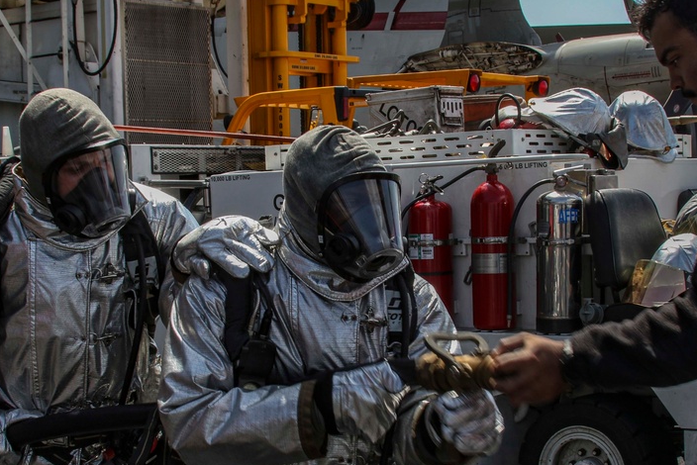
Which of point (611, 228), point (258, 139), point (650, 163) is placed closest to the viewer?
point (611, 228)

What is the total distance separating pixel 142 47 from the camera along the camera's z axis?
9632mm

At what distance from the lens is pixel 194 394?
2.50 meters

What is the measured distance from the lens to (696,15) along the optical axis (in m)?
2.43

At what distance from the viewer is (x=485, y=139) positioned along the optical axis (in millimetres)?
5811

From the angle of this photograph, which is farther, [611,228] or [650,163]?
[650,163]

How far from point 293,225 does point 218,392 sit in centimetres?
48

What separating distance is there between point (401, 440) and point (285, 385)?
0.30 metres

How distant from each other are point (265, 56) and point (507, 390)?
25.6ft

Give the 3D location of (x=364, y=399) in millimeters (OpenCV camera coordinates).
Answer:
(36, 363, 2418)

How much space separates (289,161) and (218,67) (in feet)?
26.7

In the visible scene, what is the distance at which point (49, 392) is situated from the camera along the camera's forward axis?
3.41 m

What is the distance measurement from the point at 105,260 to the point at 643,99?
3.78 m

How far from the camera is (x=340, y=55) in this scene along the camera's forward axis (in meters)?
10.1

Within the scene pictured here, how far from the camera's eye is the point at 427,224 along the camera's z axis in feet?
17.8

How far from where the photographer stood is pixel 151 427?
2875mm

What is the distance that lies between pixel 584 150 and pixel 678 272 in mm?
1219

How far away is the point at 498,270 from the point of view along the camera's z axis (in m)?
5.31

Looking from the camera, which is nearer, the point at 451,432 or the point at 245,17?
the point at 451,432

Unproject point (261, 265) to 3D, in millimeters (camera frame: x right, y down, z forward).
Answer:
(-206, 79, 2646)

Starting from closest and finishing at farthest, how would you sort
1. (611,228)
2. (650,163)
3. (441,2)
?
(611,228) < (650,163) < (441,2)

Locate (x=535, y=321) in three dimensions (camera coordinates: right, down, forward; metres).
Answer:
(0.89, 0.42, 5.32)

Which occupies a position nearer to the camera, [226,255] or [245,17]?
[226,255]
